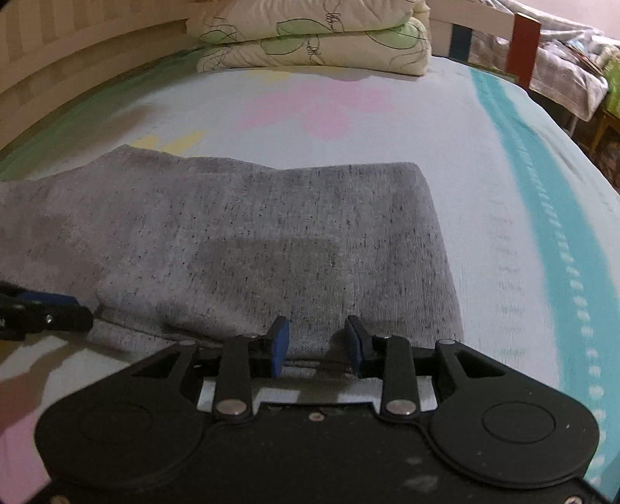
### From where this photo was taken, how far away is the spot at pixel [391, 232]? (in m)
Maybe 0.169 m.

### For the spot at pixel [452, 360] and the spot at pixel [157, 473], which is farther from the camera?
Looks like the spot at pixel [452, 360].

### Does the spot at pixel [221, 128] lie farther from the camera than the spot at pixel [501, 245]? Return a boolean.
true

### So how far away from us is the spot at pixel [128, 267] in this picture? (in m)
I'd estimate 0.165 m.

### Guess how far the spot at pixel [522, 190] is from the lens. (in m)
It's 0.264 m away.

